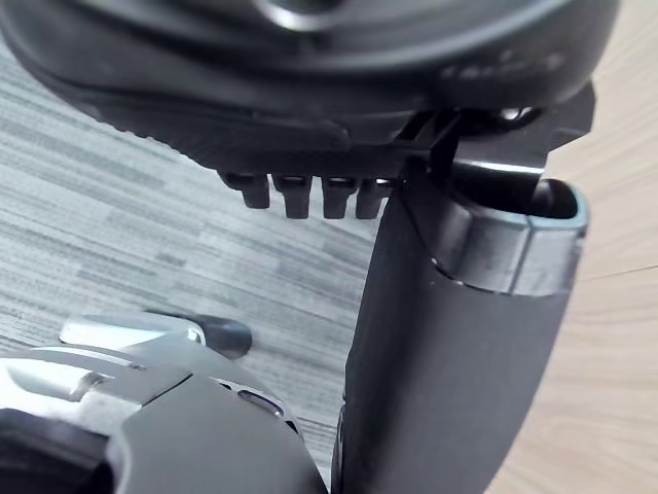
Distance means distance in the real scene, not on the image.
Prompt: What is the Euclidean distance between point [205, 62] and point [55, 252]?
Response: approx 0.641 metres

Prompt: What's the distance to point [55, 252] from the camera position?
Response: About 0.499 metres from the camera.

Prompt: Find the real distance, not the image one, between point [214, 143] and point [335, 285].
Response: 0.582 metres or so.

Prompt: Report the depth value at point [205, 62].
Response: Approximately 0.039 metres.

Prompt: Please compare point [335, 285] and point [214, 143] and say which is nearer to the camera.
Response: Closer: point [214, 143]

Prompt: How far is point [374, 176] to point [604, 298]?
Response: Around 0.495 metres.

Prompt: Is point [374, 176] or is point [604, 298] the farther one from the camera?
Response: Point [604, 298] is more distant.

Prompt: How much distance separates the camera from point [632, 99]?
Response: It's about 0.479 metres away.

